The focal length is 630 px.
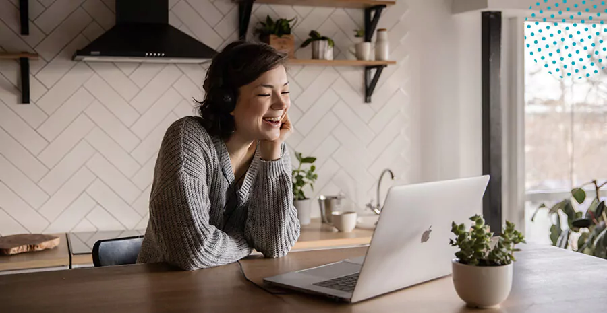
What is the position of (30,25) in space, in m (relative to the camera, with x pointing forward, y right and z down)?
(2.96, -1.27, -0.61)

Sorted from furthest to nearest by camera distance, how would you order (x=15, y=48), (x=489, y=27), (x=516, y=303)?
(x=489, y=27)
(x=15, y=48)
(x=516, y=303)

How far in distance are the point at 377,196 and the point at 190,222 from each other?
2057 mm

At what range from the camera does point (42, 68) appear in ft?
9.78

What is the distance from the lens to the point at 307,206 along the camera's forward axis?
319cm

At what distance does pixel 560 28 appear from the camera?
376 centimetres

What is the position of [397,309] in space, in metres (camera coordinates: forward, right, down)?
(1.22, 0.18, 0.30)

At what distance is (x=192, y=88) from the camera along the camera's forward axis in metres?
3.22

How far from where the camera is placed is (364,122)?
11.6 feet

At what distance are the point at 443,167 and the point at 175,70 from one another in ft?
5.36

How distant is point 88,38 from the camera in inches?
119

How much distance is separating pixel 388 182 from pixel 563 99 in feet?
3.87

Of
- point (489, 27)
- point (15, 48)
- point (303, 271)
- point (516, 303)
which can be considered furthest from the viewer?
point (489, 27)

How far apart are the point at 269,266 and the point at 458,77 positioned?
7.86 ft

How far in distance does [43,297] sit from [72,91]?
75.0 inches

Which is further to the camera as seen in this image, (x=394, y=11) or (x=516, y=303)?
(x=394, y=11)

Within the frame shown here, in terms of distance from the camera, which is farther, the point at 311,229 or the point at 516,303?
the point at 311,229

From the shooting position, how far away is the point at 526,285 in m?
1.40

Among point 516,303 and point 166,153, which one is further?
point 166,153

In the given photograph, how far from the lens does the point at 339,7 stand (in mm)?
3414

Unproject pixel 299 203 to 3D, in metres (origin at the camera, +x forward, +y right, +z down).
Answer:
(3.15, -0.02, 0.23)

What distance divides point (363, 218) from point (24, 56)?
6.09 ft

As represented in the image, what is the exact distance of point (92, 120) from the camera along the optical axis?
10.1ft
